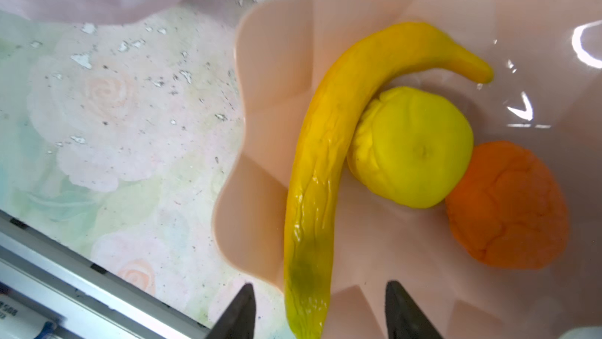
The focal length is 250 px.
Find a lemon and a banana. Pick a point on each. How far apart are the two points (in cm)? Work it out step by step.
Lemon: at (415, 146), depth ≈ 12.5 cm
Banana: at (325, 135), depth ≈ 12.1 cm
Difference in the image plane ≈ 4.5 cm
Depth difference = 12.5 − 12.1 = 0.4 cm
Distance = √(difference in the image plane² + depth difference²) = √(4.5² + 0.4²) = 4.5 cm
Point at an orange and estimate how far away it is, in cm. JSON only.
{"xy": [507, 204], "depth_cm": 12.7}
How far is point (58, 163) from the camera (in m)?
0.186
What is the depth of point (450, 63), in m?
0.155
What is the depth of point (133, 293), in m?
0.190
